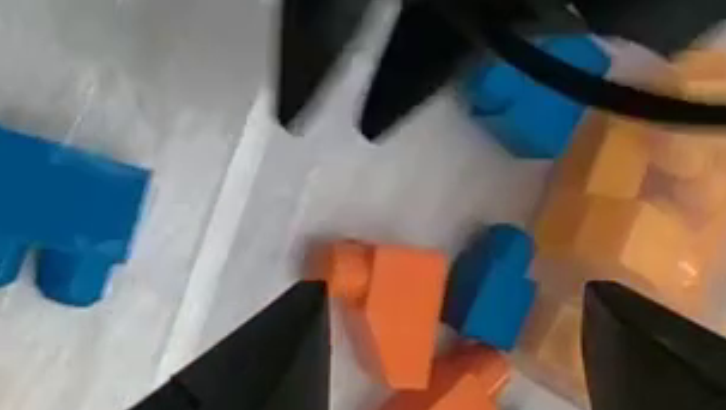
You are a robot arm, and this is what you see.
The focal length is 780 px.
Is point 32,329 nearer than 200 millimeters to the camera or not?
no
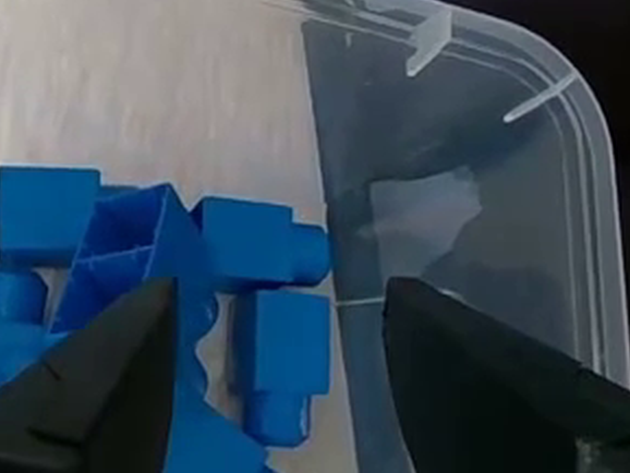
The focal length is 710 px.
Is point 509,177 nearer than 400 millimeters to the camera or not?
yes
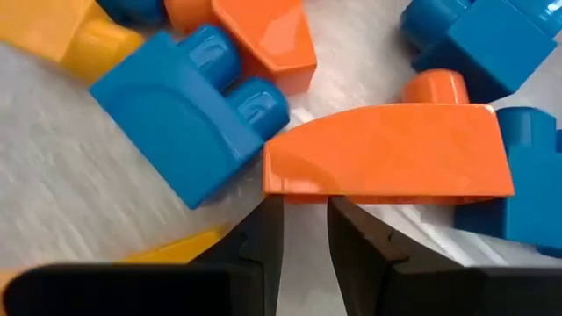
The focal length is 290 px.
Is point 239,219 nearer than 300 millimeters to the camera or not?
yes
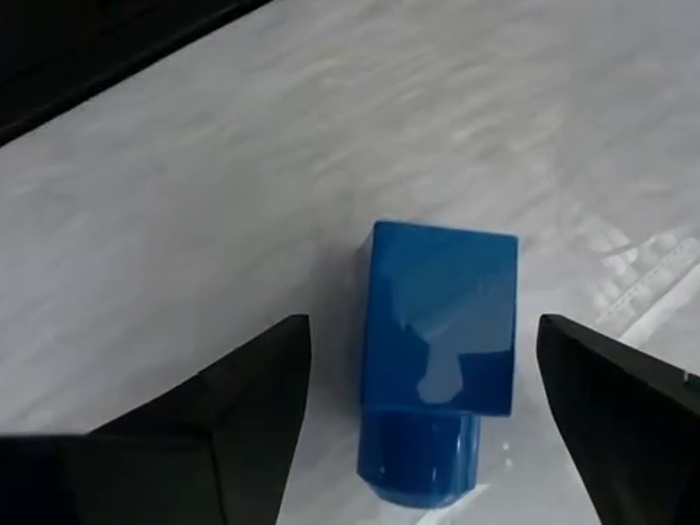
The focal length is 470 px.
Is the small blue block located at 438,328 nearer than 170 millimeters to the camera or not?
yes
